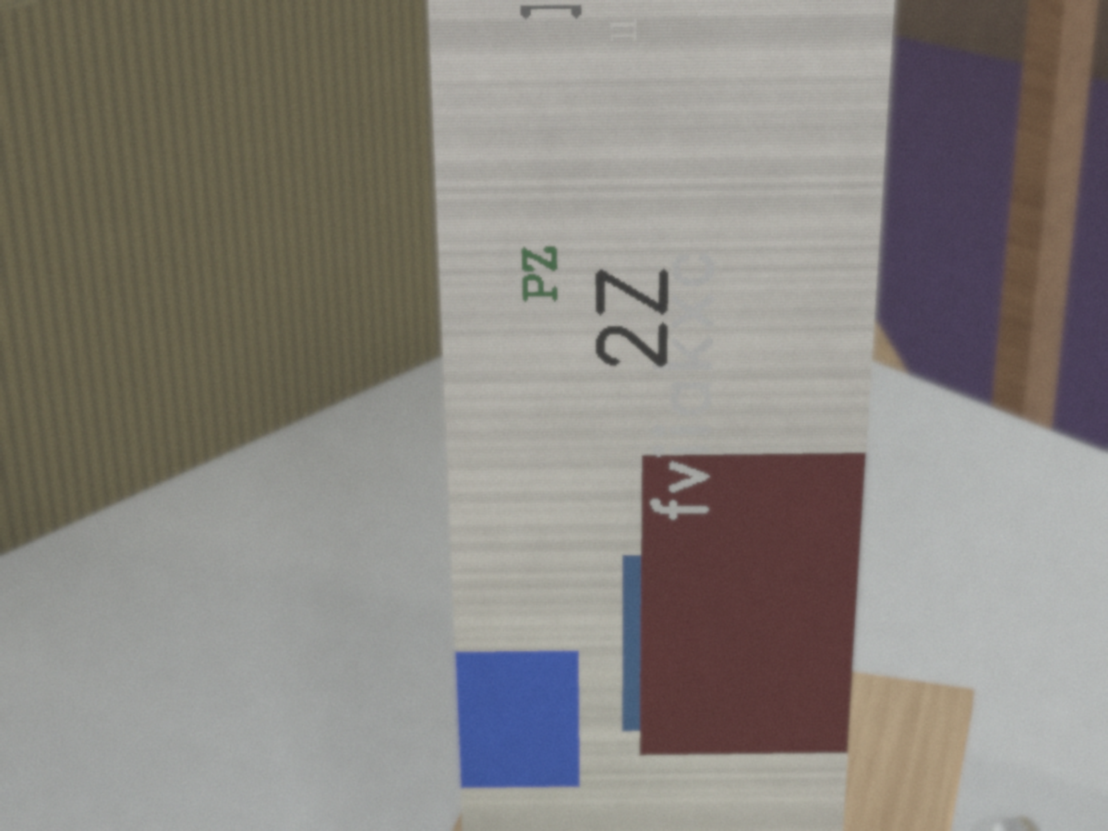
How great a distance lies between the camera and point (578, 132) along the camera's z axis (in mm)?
363

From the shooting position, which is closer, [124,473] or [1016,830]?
[1016,830]

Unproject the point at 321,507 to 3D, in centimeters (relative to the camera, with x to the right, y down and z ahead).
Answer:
(-12.5, 4.9, 119.6)

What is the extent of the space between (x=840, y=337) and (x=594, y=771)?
0.333 feet

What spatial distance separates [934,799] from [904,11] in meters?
4.327

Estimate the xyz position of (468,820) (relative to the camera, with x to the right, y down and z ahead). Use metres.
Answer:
(-0.017, 0.078, 0.431)

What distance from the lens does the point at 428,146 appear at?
1282mm

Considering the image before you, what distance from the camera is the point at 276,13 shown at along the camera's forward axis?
1168 millimetres

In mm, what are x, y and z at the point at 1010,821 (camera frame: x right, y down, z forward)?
(188, 167, 917)

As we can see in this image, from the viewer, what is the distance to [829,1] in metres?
0.352

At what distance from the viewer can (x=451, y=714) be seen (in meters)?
1.031

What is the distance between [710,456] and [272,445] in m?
0.884

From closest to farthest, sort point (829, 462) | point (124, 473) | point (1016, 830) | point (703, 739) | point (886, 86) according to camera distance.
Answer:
point (886, 86)
point (829, 462)
point (703, 739)
point (1016, 830)
point (124, 473)

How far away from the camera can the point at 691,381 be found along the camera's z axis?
0.385 metres

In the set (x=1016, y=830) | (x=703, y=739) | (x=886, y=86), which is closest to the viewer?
(x=886, y=86)

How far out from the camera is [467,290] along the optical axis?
377mm

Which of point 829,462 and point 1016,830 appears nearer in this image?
point 829,462

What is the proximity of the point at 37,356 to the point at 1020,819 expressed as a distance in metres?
0.539

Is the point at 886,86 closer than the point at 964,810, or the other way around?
the point at 886,86

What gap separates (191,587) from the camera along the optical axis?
1128 mm

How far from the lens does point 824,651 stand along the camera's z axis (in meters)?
0.412

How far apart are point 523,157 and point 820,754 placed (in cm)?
13.4
